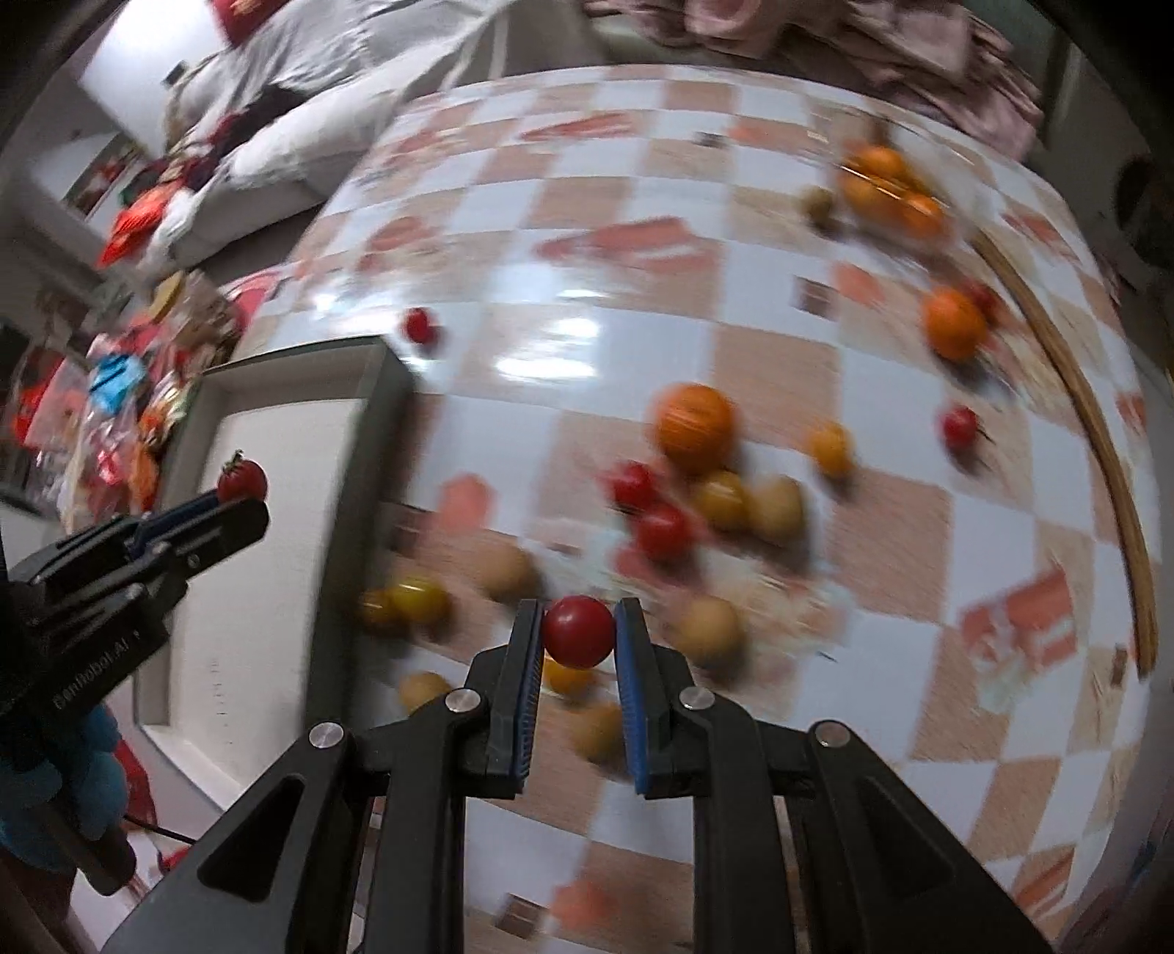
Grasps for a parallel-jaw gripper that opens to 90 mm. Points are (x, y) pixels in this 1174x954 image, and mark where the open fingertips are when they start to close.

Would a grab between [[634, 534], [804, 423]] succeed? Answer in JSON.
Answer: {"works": false, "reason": "slips"}

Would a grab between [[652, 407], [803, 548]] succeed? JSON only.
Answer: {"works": true}

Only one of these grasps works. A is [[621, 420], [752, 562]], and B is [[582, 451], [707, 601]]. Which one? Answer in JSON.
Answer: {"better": "B", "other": "slips"}

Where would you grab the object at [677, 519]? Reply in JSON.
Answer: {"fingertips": [[606, 449], [697, 589]]}

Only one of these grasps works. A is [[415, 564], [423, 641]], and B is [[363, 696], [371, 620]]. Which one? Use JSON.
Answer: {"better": "A", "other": "finger_hits_object"}

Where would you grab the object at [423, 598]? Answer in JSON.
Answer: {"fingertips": [[409, 567], [415, 646]]}

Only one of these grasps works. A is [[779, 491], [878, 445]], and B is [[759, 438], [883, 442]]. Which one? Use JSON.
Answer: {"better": "B", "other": "blocked"}

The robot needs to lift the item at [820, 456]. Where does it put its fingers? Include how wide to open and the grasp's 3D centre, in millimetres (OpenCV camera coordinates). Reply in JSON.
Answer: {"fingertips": [[830, 418], [835, 499]], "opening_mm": 38, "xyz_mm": [112, -19, 173]}

